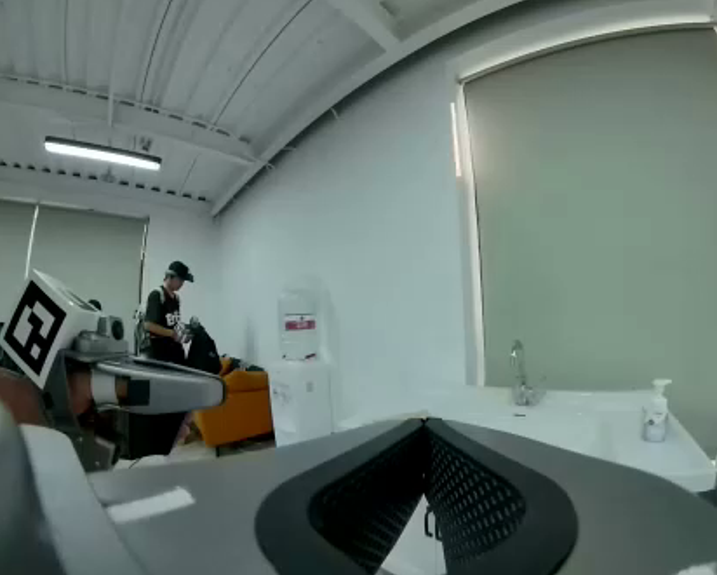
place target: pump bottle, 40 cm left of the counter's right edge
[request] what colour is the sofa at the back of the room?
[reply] The sofa is orange.
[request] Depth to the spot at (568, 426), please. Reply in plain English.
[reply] It's 0.61 m away.
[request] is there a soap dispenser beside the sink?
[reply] Yes, there is.
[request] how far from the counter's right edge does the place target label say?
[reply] 40 cm
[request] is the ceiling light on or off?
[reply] It's on.
